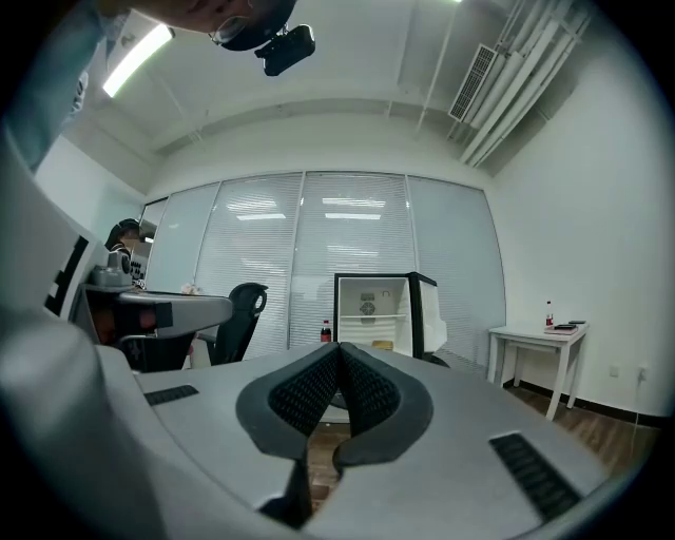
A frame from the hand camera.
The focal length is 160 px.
Q1. between the point at [194, 215] and the point at [301, 288] which is further from camera
A1. point at [194, 215]

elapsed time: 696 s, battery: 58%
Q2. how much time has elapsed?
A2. 696 s

Q3. the depth at the point at [236, 172] in m? Leave out the unit.
A3. 1.57

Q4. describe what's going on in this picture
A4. a gripper with dark textured fingers is pointed into a white room, with a small open fridge ahead of it. there's a black office chair and a desk on the left, and a small white table with a bottle on the right. part of a person wearing glasses and some head-mounted gear shows at the top.

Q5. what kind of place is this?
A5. it looks like an office-style room with white walls and glass partitions with blinds.

Q6. How far does the container located at [383, 344] lie from the point of view of this shot in m? Leave out the unit.
A6. 0.89

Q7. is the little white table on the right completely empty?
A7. no, there's a bottle and some dark flat items on it.

Q8. I need to know which of the point at [446, 182] and the fridge located at [374, 313] is farther from the camera.
A8. point at [446, 182]

